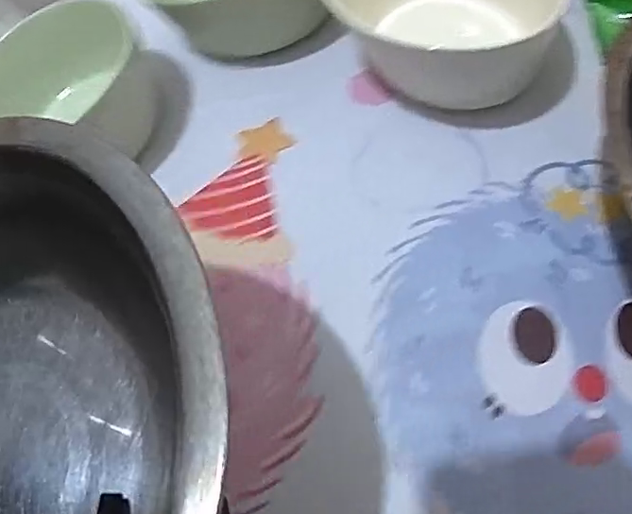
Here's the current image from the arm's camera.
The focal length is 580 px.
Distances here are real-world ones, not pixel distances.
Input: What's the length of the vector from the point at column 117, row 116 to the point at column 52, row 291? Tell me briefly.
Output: Around 13 centimetres.
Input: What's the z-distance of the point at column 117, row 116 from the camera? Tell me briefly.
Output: Somewhere near 26 centimetres.
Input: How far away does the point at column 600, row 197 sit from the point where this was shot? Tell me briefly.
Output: 24 centimetres.
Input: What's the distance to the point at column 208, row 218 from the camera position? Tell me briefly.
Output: Looks like 27 centimetres.
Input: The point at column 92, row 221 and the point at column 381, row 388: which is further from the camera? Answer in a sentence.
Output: I think the point at column 381, row 388.
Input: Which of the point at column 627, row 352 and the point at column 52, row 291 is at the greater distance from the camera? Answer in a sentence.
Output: The point at column 627, row 352 is the farther one.
